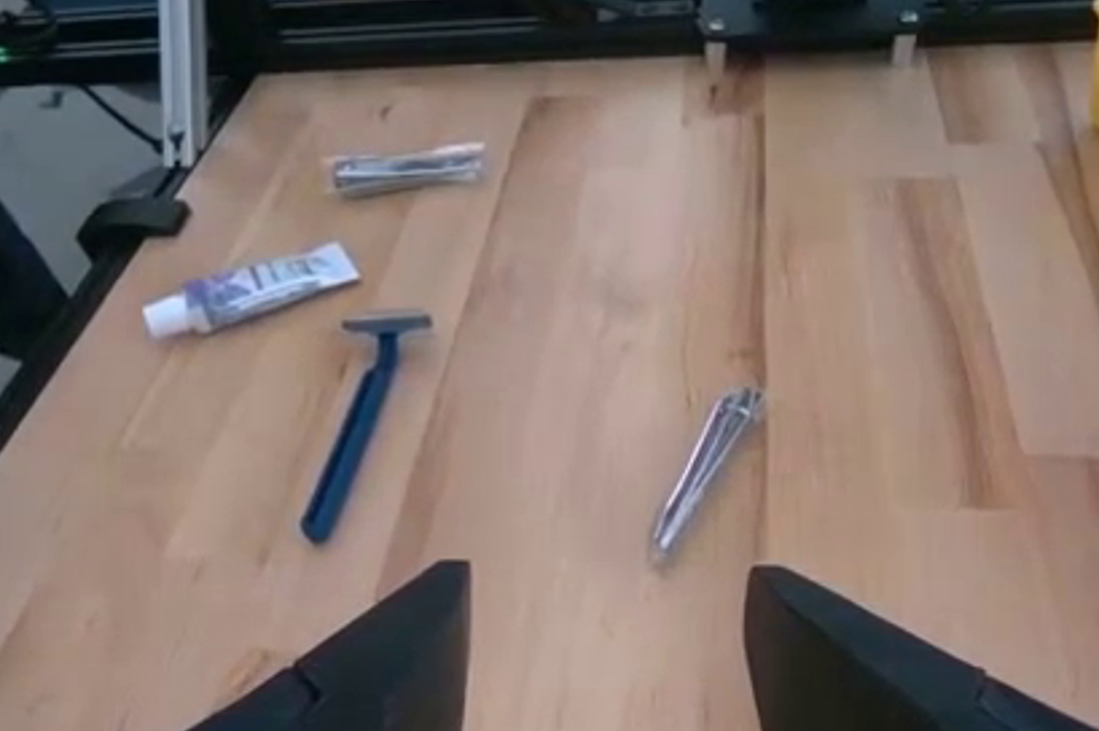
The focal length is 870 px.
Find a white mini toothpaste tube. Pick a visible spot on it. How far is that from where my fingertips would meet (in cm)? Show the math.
Where the fingertips would meet: pixel (627, 593), depth ≈ 10.9 cm
White mini toothpaste tube: pixel (248, 291), depth ≈ 41.5 cm
Forward = object depth − fingertip depth = 41.5 − 10.9 = 30.6 cm
Right of the fingertips ≈ -15.1 cm
Down from the fingertips ≈ -9.1 cm
Distance = √(forward² + right² + down²) = √(30.6² + (-15.1)² + (-9.1)²) = 35.3 cm
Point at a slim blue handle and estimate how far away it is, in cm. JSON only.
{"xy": [339, 477], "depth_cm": 34.4}
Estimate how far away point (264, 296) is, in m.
0.41
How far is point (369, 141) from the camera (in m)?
0.52
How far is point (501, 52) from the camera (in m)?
0.55
